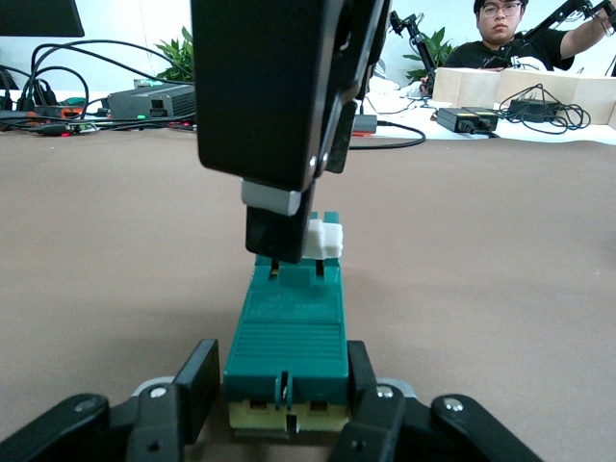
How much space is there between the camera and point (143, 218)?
0.313m

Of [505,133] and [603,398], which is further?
[505,133]

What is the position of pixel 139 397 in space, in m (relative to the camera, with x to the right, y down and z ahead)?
(-0.052, 0.049, 0.112)

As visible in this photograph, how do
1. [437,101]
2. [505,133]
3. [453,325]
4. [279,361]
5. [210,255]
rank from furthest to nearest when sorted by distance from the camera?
[437,101] > [505,133] > [210,255] > [453,325] > [279,361]

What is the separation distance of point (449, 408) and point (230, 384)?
7.0cm

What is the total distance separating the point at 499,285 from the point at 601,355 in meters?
0.063

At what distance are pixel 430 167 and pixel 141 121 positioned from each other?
1.577 ft

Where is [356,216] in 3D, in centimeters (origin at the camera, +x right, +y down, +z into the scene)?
(3.9, -1.6, 32.0)

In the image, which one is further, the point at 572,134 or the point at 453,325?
the point at 572,134

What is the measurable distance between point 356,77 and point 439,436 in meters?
0.112

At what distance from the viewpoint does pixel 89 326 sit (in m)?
0.190

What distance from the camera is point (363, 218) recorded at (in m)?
0.316

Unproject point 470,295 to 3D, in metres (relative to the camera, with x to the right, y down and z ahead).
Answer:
(0.093, 0.036, 0.218)

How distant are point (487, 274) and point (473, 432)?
163 millimetres

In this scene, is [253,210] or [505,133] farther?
[505,133]

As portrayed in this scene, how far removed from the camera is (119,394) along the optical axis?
0.153m

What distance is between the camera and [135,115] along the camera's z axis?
2.206 feet

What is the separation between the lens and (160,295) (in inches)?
8.50

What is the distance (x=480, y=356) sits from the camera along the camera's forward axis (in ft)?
0.571

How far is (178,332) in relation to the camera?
0.187 m

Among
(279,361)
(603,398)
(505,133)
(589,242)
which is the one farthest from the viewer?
(505,133)

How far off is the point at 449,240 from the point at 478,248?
0.071 ft

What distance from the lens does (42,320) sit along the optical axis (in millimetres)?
194
